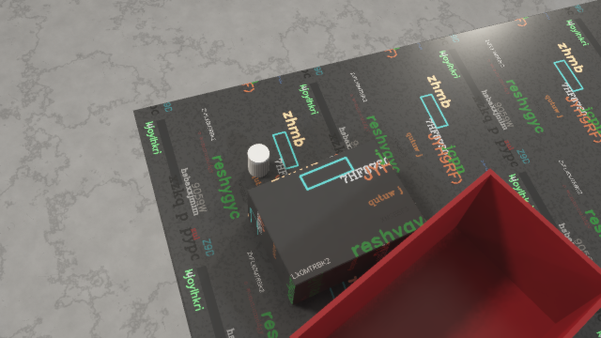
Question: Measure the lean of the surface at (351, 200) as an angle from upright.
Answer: ~90 degrees

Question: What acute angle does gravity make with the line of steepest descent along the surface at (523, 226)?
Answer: ~0 degrees

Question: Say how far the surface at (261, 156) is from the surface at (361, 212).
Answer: ~12 cm

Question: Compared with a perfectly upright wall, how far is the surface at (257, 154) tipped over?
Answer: ~90 degrees

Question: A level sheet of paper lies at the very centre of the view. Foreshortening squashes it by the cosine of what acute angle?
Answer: ~29 degrees

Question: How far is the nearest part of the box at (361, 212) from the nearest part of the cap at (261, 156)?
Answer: ~3 cm

